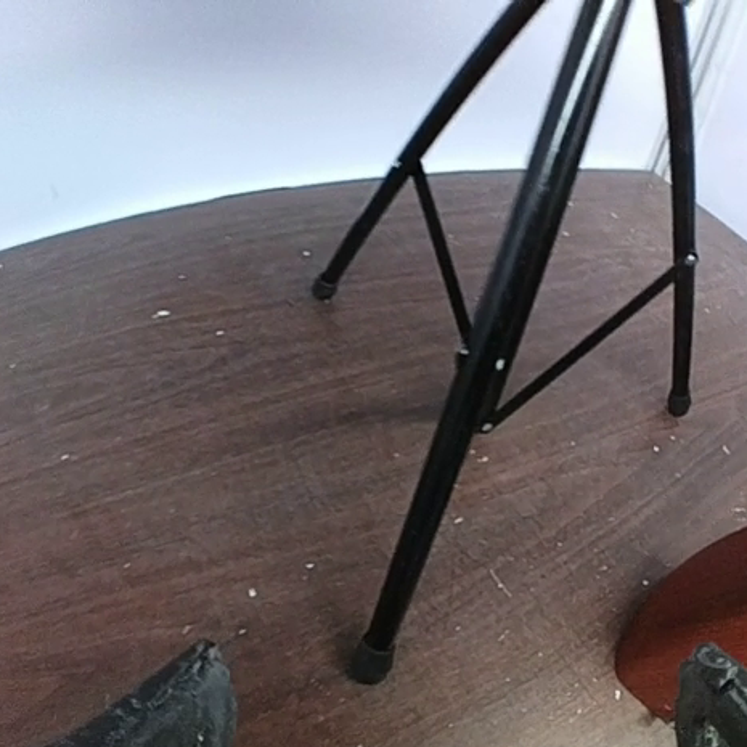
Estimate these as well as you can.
Suppose two copies of the tripod leg @ (543, 191) slid sideways at the same speed in opposite directions. Which way, right or left, is the one that exits the photo first going? Answer: Right
To protect a centred gripper from the tripod leg @ (543, 191), on which side should a bumper pad go, left or right? Answer: Right
